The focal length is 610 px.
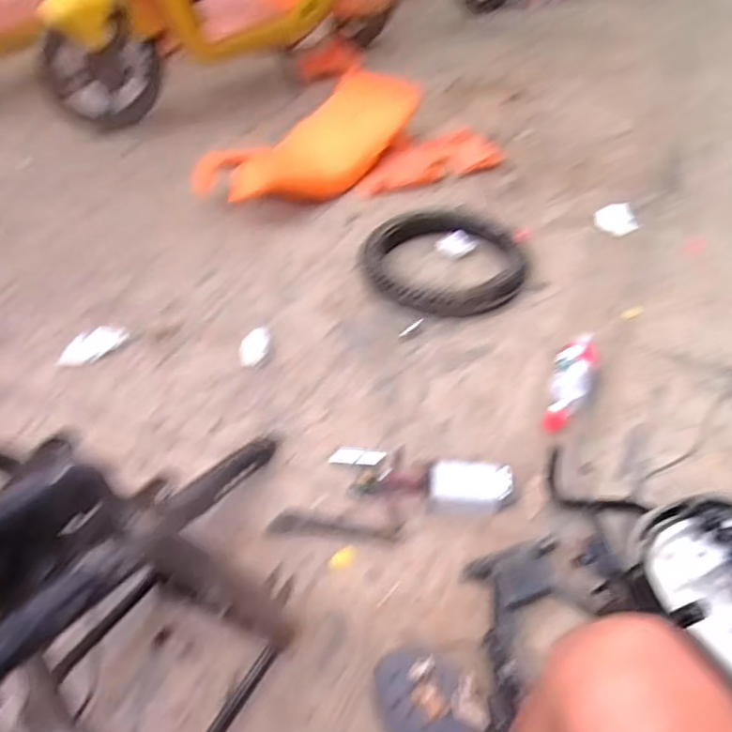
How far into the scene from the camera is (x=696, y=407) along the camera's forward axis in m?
1.066

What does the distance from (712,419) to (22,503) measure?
1067mm

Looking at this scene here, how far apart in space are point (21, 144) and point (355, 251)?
1337 millimetres

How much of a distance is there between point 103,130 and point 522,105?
53.68 inches

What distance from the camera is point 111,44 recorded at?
5.944 feet

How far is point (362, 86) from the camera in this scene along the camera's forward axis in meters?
1.592

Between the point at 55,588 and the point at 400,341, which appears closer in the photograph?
the point at 55,588

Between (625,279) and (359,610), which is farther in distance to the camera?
(625,279)

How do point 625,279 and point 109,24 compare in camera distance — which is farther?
point 109,24

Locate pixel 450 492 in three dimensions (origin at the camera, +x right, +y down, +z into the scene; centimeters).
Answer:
(13.0, 19.3, 93.2)

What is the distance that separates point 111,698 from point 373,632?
0.330m

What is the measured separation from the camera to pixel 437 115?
6.772 feet

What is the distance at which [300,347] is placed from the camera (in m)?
1.187

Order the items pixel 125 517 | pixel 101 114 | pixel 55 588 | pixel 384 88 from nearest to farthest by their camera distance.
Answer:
1. pixel 55 588
2. pixel 125 517
3. pixel 384 88
4. pixel 101 114

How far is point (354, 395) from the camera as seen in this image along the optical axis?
1108 millimetres

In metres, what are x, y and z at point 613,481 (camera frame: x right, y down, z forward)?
(0.402, 0.188, 0.992)

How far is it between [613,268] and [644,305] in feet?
0.419

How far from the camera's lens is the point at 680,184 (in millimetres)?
1542

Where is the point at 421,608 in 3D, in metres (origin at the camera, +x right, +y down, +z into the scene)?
(0.074, 0.324, 0.814)

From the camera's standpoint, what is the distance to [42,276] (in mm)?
1469

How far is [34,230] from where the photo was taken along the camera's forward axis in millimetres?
1695

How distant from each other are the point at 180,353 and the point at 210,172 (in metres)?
0.516

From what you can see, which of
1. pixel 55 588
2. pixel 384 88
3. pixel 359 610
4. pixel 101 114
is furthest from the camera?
pixel 101 114
